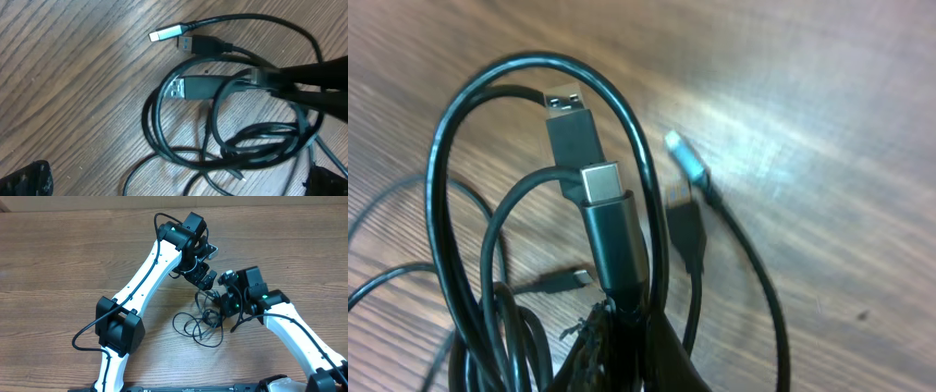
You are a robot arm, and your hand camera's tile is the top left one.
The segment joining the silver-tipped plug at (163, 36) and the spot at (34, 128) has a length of 13.2 centimeters.
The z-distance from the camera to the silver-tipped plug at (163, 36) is 23.1 centimeters.
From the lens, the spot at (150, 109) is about 24.7 centimeters away.
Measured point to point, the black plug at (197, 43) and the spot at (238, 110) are 8.7 centimeters apart.
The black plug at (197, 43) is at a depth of 23.9 centimeters.
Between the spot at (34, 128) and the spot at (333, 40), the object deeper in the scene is the spot at (333, 40).
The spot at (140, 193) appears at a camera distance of 26.9 centimeters.
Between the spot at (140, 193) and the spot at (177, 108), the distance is 9.4 centimeters.
